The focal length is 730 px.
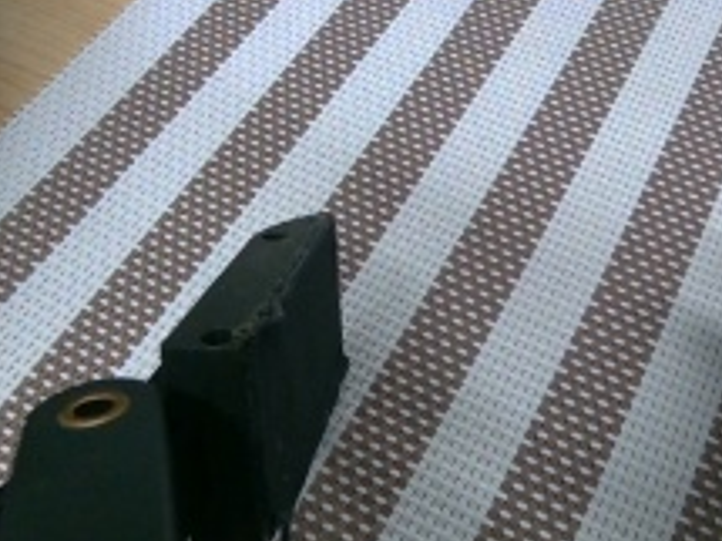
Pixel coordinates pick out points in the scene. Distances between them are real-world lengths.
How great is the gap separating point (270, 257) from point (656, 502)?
2.36 inches

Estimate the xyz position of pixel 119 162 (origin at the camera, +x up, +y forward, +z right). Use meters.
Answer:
(0.018, 0.132, -0.040)

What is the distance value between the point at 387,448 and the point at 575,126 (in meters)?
0.064

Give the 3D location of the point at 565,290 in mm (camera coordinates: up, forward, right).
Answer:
(-3, 110, 32)

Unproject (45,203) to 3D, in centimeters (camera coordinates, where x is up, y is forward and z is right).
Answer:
(1.1, 13.0, -5.1)

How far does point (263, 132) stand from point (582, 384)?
69 mm

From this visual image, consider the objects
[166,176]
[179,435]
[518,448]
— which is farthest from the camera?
[166,176]

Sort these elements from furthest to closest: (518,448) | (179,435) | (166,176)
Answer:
(166,176) → (518,448) → (179,435)

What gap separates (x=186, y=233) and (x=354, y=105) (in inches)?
1.43

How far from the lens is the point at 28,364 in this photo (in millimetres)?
116

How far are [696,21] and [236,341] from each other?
112mm

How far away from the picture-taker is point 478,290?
111mm

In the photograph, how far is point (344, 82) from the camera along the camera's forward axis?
0.134m

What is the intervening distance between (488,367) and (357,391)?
0.062ft

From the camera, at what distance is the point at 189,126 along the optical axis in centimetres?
13.4

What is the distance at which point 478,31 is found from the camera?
13.6 centimetres

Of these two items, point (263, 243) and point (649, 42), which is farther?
point (649, 42)

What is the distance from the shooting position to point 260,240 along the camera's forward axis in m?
0.089

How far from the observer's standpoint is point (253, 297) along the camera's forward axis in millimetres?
75

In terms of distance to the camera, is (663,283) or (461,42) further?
(461,42)

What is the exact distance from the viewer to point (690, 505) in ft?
0.303

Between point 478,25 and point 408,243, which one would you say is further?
point 478,25

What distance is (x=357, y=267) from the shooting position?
4.58 inches
